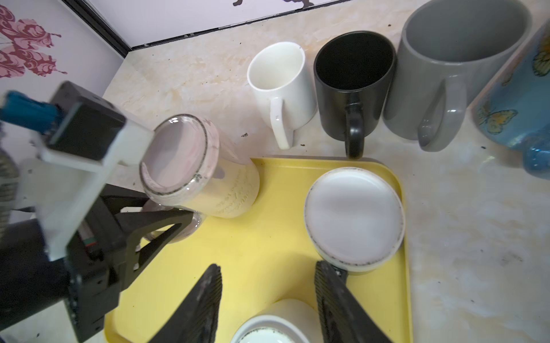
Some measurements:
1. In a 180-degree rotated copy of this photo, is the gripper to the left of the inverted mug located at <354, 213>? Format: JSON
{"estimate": "no"}
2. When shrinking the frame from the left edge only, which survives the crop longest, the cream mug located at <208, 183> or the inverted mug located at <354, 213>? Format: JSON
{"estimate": "the inverted mug"}
